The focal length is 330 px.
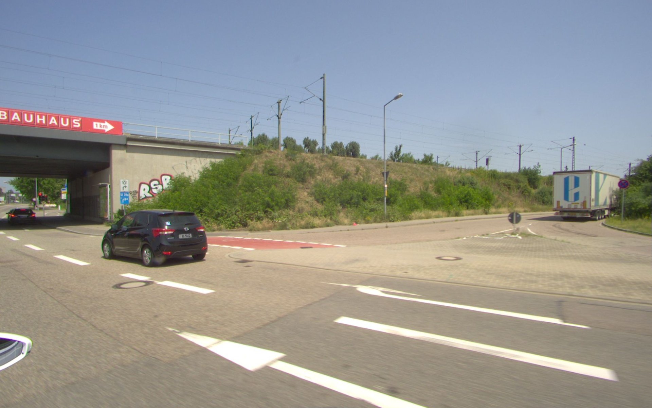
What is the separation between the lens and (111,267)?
9.46 m

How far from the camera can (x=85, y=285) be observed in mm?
7183

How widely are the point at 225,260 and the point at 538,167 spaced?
58.5 meters

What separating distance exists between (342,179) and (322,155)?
187 inches

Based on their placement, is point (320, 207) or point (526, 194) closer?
point (320, 207)

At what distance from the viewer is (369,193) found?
2834 centimetres

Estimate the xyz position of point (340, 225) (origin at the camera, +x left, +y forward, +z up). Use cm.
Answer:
(-95, 2271, -98)

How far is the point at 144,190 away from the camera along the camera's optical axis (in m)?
27.0

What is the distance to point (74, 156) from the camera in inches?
1022

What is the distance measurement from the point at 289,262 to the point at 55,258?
7.92 metres

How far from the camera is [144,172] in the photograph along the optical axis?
1065 inches

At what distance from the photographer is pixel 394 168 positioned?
134ft

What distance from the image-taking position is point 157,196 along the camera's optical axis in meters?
24.2

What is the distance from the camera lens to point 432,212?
2833 cm

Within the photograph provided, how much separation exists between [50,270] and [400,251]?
1082 centimetres

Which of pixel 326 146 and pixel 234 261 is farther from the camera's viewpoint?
pixel 326 146

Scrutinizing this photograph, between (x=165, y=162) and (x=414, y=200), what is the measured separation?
2192 cm

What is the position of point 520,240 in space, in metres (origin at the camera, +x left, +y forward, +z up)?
(-8.71, 14.98, -1.33)

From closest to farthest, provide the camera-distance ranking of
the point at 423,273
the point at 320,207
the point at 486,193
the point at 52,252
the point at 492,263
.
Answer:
the point at 423,273 → the point at 492,263 → the point at 52,252 → the point at 320,207 → the point at 486,193

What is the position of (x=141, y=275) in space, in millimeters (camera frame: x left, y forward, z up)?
(4635, 8349, -1558)

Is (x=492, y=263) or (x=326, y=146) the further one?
(x=326, y=146)

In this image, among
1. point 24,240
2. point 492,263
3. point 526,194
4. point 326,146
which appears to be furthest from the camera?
point 526,194

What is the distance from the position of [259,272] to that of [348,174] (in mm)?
24157
